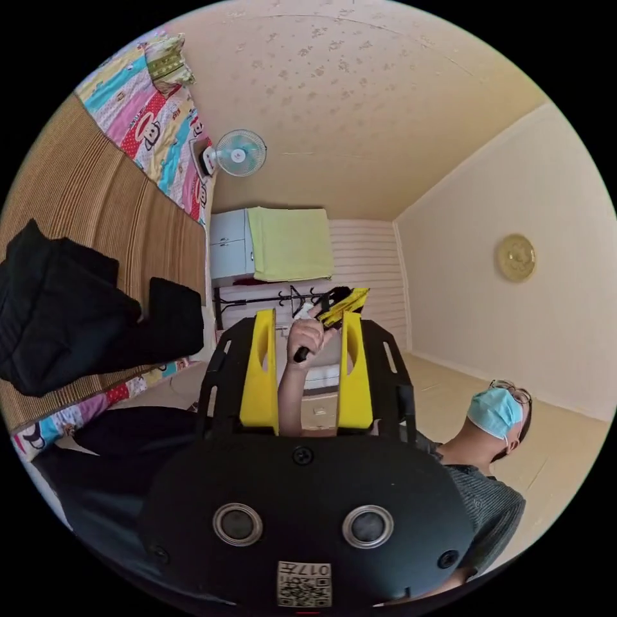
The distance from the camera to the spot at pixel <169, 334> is 0.7 meters.
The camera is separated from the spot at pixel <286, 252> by 2.2 meters.
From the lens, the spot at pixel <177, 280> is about 0.8 meters away.
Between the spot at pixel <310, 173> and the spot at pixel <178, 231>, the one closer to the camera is the spot at pixel <178, 231>.
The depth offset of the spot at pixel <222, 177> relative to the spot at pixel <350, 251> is -1.2 meters.
